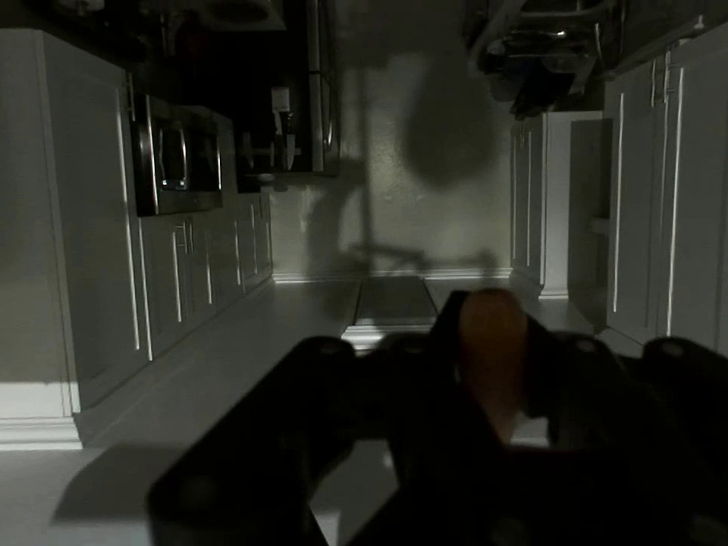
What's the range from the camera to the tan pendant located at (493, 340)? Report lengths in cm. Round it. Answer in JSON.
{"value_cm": 13}
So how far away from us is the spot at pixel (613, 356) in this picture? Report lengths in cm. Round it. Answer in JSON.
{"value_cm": 12}
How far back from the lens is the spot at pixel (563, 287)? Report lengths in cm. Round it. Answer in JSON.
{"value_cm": 350}
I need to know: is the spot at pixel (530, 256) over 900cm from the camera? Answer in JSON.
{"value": false}
